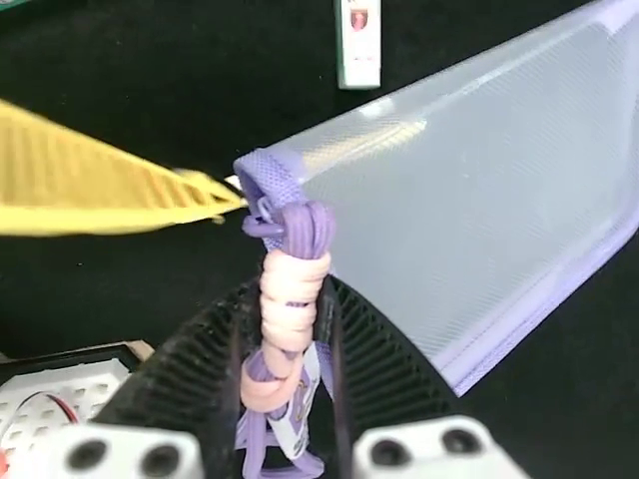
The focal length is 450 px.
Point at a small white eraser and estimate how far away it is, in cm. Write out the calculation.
Pixel: (357, 15)
Opposite edges: (337, 44), (379, 44)
Size in the image = 379 - 337 = 42 px
True size ≈ 1.9 cm
Depth = focal length × true size / size in the image = 450 × 1.9 / 42 = 20.4 cm
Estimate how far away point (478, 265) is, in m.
0.239
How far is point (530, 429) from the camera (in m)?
0.267
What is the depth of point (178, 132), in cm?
20.2
